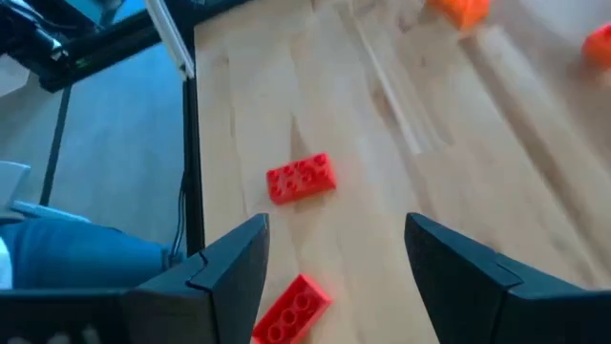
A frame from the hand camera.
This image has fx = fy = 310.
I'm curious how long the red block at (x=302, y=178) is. Approx. 0.063 m
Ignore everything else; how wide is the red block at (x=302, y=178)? Approx. 0.035 m
